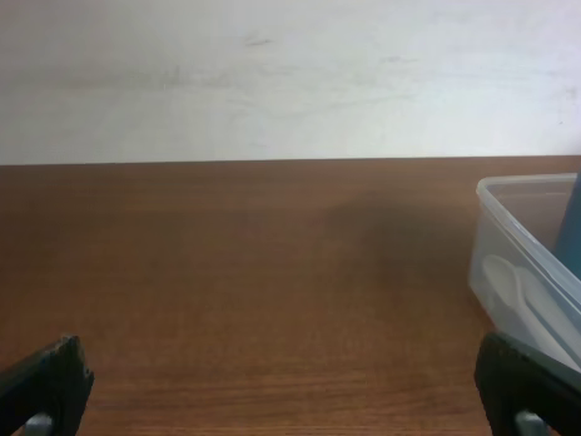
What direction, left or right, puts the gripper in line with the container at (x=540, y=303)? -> Hmm, right.
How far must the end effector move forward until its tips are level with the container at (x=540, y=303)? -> It's 14cm.
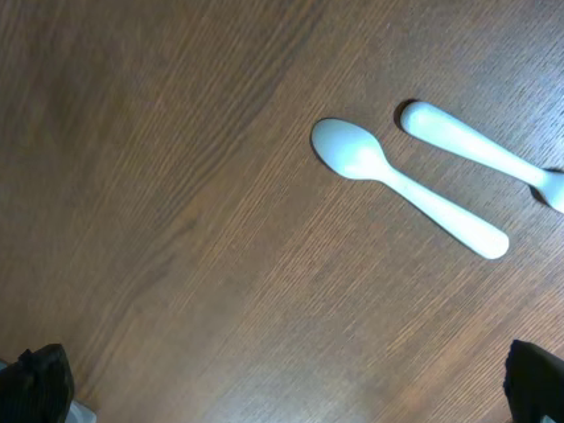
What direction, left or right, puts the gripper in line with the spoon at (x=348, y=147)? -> Hmm, right.
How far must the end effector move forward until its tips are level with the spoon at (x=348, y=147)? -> It's 20cm.
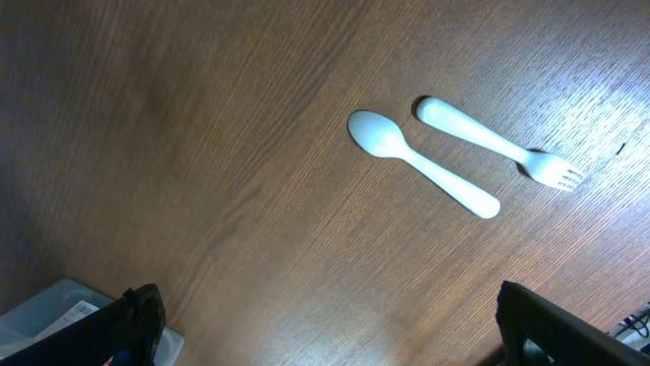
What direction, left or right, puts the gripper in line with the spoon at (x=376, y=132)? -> Hmm, right.
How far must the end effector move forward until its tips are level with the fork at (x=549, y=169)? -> It's 19cm.
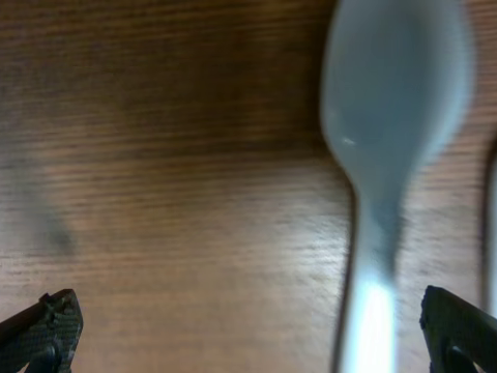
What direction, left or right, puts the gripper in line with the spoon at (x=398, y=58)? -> Hmm, right.
